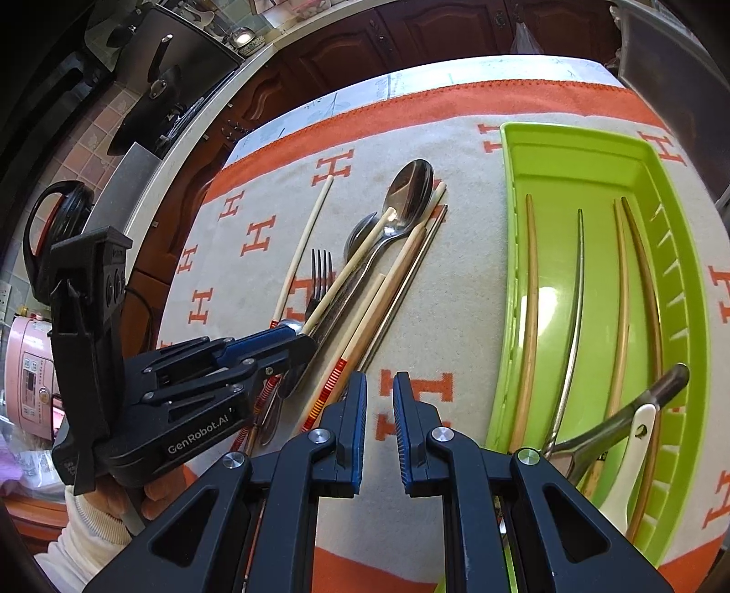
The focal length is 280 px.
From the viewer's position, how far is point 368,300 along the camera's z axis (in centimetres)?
19.3

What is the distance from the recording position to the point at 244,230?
293 millimetres

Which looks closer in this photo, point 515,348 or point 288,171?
point 515,348

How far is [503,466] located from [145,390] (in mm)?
166

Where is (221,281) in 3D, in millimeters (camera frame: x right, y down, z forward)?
(-177, -36, 282)

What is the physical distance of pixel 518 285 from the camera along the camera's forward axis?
152 mm

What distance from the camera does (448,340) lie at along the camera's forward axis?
0.164 meters

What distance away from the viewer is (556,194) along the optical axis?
0.518 ft

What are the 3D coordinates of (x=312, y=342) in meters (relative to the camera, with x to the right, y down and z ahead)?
(-0.043, 0.020, 0.181)

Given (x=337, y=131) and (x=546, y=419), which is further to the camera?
(x=337, y=131)

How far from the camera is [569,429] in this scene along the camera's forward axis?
11.7cm

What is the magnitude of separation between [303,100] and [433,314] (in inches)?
38.17

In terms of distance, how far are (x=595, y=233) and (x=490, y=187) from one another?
85 millimetres

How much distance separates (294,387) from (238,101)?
74.4 centimetres

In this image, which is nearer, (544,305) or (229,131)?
(544,305)

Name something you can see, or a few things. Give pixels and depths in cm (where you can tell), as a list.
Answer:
- green tray [593,160]: 13.0 cm
- pink appliance [32,373]

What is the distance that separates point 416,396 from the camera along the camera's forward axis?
161mm

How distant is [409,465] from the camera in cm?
7.2
